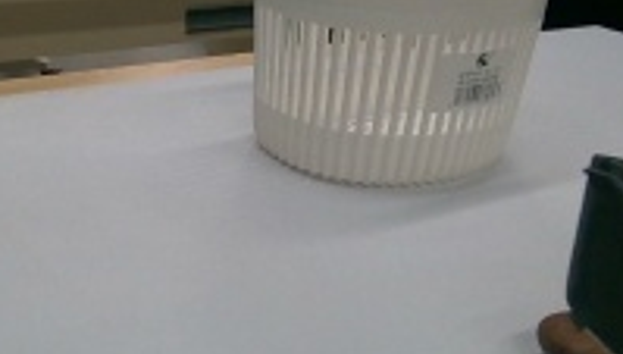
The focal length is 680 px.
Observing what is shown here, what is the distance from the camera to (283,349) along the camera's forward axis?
0.243 meters

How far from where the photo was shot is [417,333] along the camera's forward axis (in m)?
0.261

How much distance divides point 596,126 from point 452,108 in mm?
170

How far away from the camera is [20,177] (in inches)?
13.06

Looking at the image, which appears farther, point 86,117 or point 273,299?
point 86,117

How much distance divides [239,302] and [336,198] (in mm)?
102

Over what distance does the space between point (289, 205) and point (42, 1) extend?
1.270 m

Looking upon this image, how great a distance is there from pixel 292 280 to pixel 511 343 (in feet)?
0.269

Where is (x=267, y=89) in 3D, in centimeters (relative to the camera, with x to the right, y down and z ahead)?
(-2.4, -4.7, 36.7)

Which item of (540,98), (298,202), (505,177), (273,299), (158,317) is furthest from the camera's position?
(540,98)

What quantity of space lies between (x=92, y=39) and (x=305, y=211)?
1317mm

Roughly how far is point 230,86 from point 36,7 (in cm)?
109.9

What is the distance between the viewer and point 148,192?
0.332 m

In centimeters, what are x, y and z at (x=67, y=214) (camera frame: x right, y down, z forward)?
(-11.4, 1.8, 30.4)

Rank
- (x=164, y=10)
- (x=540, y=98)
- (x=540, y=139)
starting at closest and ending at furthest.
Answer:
(x=540, y=139)
(x=540, y=98)
(x=164, y=10)

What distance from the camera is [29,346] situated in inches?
8.82

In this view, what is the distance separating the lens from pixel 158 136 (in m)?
0.396

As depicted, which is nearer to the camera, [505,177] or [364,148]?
[364,148]

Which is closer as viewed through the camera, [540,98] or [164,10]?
[540,98]

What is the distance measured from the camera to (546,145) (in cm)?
43.9

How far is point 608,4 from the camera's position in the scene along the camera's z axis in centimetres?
121.3

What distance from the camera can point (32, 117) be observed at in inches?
15.88

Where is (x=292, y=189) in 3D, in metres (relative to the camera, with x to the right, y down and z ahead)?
(-0.011, 0.006, 0.353)
